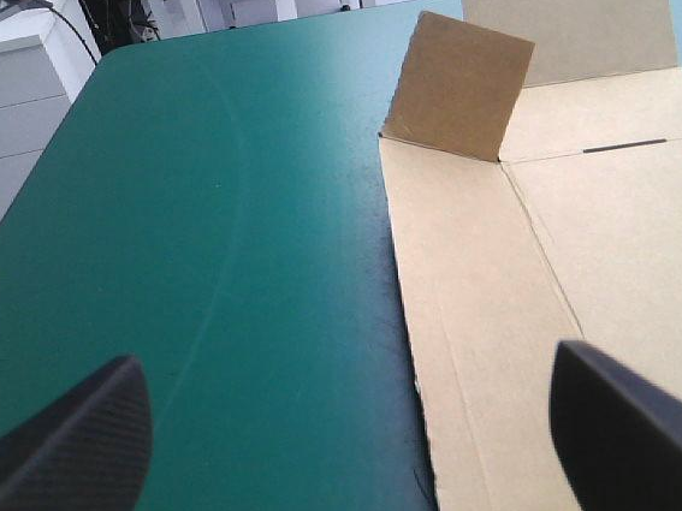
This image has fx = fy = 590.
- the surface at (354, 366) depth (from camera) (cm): 33.4
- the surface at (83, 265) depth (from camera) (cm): 43.1
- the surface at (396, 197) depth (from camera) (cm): 39.2
